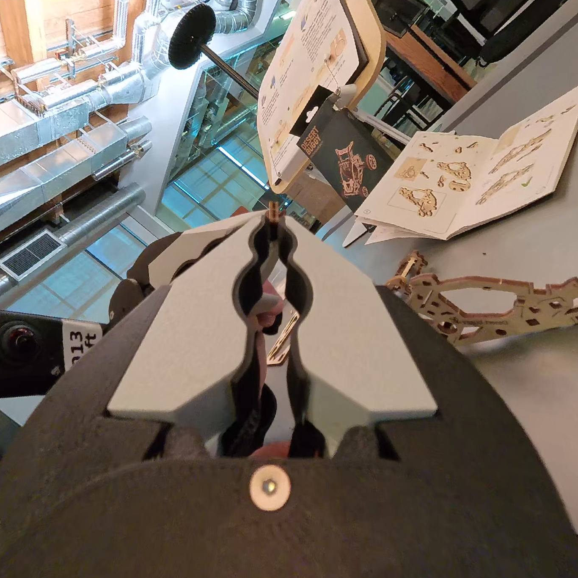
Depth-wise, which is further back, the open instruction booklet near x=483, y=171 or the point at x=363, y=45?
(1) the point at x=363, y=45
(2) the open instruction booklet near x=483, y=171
(1)
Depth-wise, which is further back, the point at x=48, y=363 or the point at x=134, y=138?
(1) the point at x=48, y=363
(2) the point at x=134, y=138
(2)
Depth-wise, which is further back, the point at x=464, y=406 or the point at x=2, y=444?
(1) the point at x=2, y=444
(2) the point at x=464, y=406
(1)
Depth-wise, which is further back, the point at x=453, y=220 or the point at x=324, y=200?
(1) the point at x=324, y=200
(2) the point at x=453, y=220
(1)
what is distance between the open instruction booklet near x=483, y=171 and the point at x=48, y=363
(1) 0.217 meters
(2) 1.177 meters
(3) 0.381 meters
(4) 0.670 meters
(3)
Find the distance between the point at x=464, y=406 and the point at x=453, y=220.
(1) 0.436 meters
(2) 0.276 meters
(2)
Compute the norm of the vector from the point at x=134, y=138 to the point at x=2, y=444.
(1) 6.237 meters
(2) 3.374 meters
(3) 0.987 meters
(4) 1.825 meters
(2)
